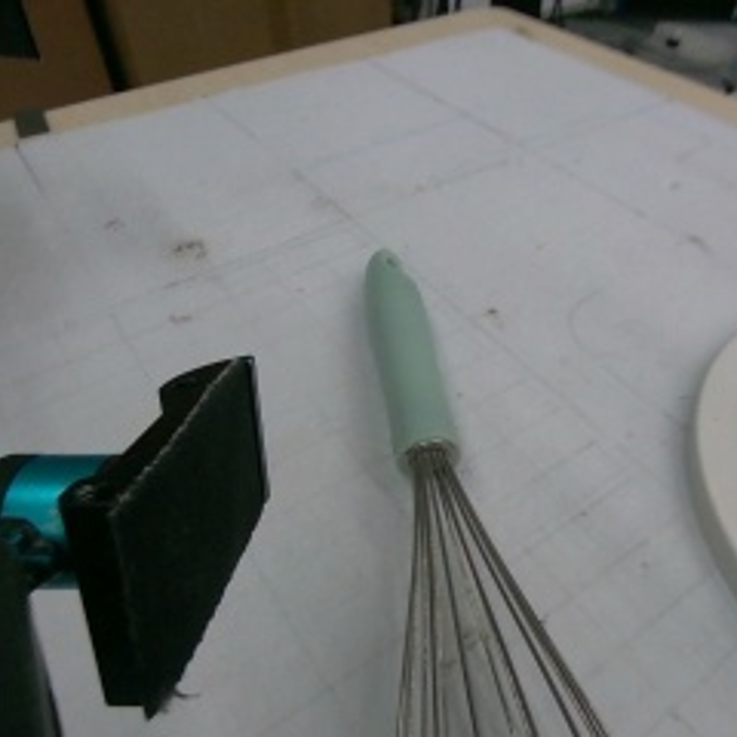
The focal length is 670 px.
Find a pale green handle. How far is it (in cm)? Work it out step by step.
Pixel: (416, 397)
Edges: (379, 362), (433, 350)
Apparent size = sqrt((433 - 379)^2 + (362 - 350)^2) = 55 px
Real size: about 2.0 cm
Depth = focal length * real size / apparent size = 670 * 2.0 / 55 = 24.4 cm
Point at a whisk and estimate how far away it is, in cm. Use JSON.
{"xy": [483, 686], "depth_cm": 18.1}
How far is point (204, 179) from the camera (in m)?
0.38
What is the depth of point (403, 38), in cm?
57.2
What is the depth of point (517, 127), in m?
0.43
